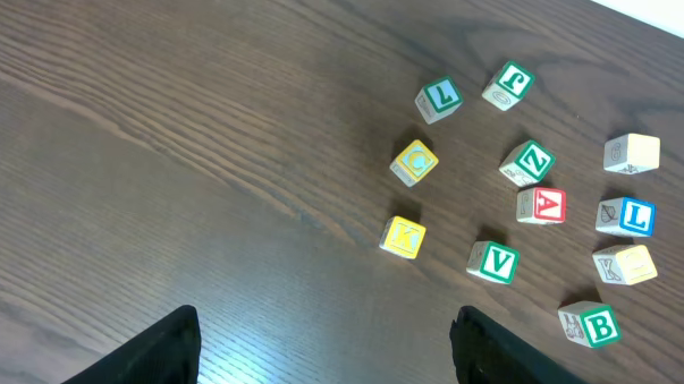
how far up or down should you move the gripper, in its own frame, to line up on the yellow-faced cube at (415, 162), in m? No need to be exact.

Down by 0.05m.

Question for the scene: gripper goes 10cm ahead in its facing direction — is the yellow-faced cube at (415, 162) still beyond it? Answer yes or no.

Yes.

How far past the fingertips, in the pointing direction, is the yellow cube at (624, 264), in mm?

197mm.

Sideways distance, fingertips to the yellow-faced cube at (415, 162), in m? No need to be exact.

Right by 0.08m.

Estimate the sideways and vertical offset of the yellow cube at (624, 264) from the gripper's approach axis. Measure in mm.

Right by 269mm, down by 125mm.

